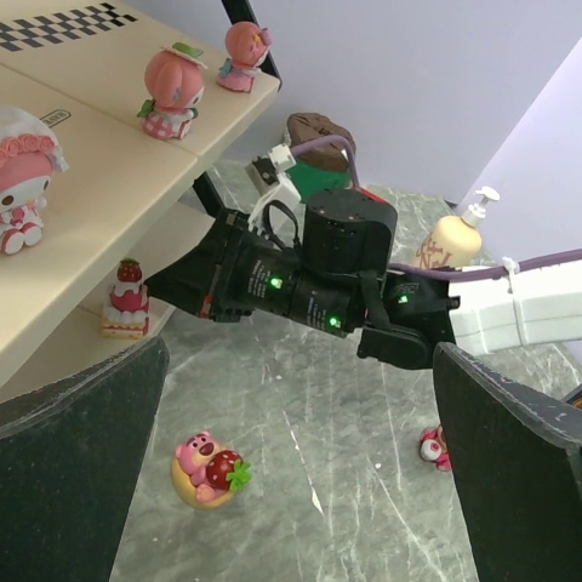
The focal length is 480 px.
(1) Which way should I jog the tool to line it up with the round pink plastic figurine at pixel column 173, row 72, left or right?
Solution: With respect to the fingers, the round pink plastic figurine at pixel column 173, row 72 is located on the left.
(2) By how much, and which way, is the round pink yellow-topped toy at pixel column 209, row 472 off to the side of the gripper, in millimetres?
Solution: The lateral shift required before the jaws line up with the round pink yellow-topped toy at pixel column 209, row 472 is 81 mm to the left.
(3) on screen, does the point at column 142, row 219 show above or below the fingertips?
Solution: In the image, the point at column 142, row 219 is above the fingertips.
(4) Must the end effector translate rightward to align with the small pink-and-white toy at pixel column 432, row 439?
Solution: Yes.
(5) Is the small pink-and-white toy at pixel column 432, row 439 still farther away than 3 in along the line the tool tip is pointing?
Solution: Yes.
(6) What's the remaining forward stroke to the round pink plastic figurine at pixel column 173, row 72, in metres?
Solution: The round pink plastic figurine at pixel column 173, row 72 lies ahead of the gripper tips, along the gripper axis, by 0.221 m.
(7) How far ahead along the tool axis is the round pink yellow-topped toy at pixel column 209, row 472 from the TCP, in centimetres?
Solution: Measured along the approach axis, the fingertips are short of the round pink yellow-topped toy at pixel column 209, row 472 by 4.9 cm.
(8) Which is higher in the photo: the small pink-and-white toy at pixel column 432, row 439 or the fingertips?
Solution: In the photo, the fingertips appear higher than the small pink-and-white toy at pixel column 432, row 439.
